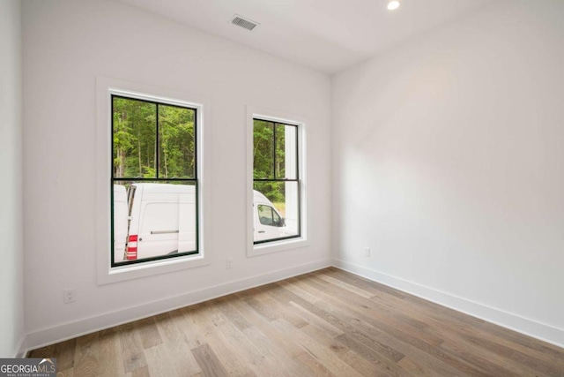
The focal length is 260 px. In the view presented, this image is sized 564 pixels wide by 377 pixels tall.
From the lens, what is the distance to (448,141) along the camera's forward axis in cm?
287

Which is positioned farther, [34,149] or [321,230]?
[321,230]

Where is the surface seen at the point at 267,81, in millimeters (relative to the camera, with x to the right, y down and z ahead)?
(-196, -1437, 3510)

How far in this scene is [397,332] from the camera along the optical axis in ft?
7.70

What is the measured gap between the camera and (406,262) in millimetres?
3268

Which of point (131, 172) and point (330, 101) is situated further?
point (330, 101)

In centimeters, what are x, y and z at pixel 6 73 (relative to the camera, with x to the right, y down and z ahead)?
(-181, -75, 172)

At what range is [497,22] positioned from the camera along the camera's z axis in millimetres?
2508

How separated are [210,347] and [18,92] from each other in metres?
2.47

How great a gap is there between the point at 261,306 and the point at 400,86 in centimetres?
314

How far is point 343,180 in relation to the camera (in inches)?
161

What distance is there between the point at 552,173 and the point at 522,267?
87cm

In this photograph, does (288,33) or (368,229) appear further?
(368,229)

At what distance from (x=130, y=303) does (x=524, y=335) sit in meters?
3.64

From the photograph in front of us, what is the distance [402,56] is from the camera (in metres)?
3.29

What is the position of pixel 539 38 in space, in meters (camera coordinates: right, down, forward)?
(2.26, -1.31, 2.28)

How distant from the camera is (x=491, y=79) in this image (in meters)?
2.55

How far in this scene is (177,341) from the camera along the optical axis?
86.7 inches

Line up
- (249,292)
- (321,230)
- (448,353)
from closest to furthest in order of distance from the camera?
(448,353)
(249,292)
(321,230)

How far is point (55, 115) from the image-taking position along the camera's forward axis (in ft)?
7.24

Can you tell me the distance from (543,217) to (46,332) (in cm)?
432

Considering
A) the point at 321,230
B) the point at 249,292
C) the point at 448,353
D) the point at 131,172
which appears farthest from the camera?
the point at 321,230

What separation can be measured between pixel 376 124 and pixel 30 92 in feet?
12.0
